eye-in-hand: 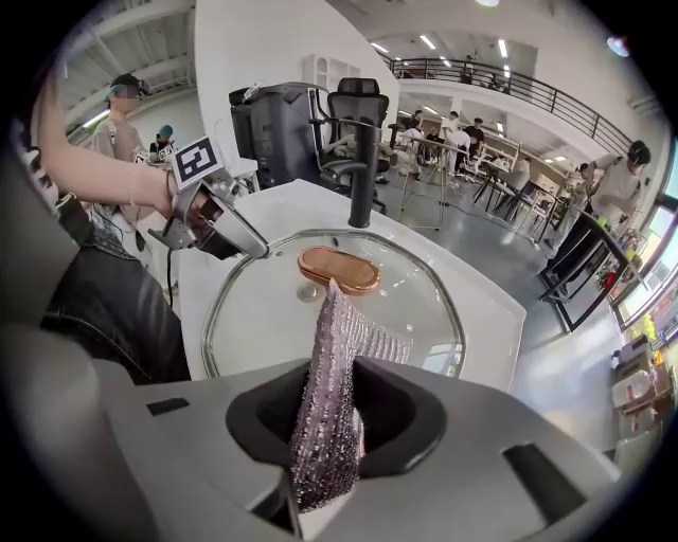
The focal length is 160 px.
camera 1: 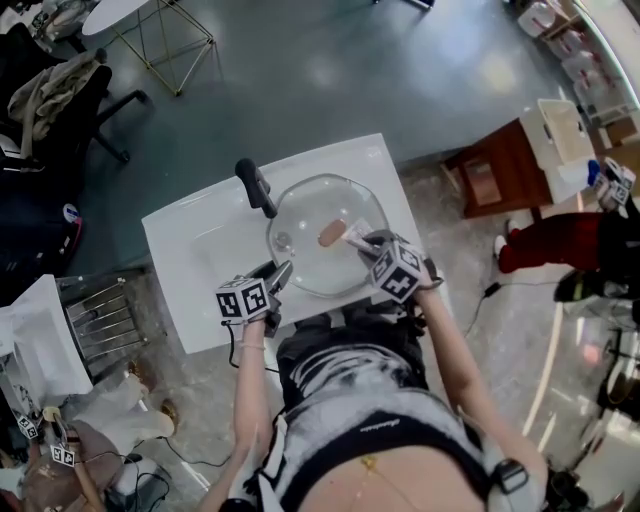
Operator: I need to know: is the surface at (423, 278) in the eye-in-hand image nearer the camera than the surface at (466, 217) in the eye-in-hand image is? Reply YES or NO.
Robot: YES
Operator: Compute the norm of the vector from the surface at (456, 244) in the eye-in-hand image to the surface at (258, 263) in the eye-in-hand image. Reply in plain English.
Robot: My estimate is 56.7 inches.
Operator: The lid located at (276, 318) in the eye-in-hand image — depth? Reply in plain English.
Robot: The depth is 7.2 inches.
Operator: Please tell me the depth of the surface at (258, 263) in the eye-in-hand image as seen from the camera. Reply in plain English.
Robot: It's 9.1 inches away.
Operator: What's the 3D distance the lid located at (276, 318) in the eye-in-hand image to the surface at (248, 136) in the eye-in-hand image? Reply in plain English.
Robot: My estimate is 73.6 inches.
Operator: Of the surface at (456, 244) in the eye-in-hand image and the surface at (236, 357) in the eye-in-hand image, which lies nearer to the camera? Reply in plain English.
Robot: The closer one is the surface at (236, 357) in the eye-in-hand image.
